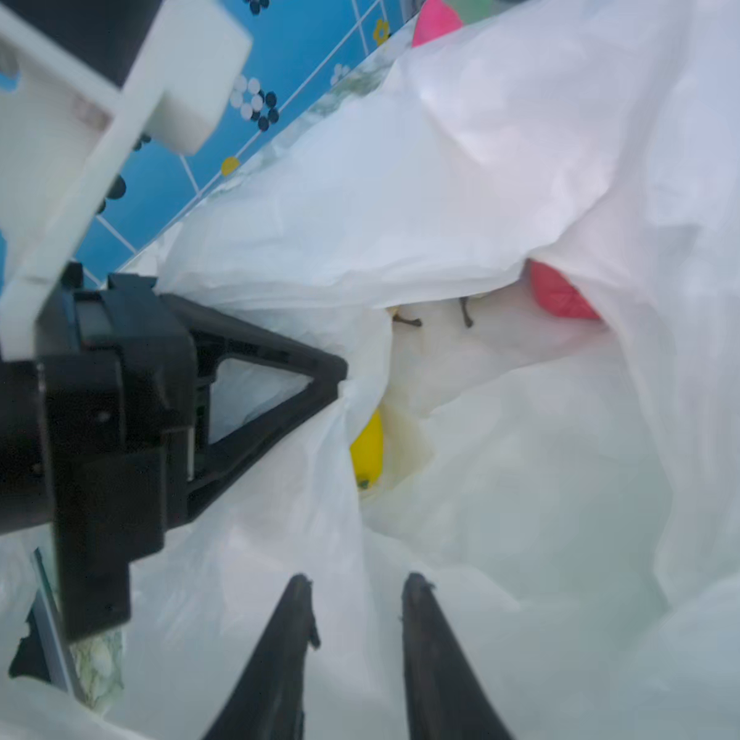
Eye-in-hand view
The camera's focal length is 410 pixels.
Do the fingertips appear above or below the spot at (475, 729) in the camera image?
above
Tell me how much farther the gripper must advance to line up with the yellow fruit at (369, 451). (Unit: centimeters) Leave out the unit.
13.9
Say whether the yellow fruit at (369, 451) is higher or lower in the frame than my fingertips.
higher
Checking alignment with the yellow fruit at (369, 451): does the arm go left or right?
right
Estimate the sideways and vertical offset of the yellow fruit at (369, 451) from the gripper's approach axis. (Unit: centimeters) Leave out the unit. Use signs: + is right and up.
(1.5, -6.8)
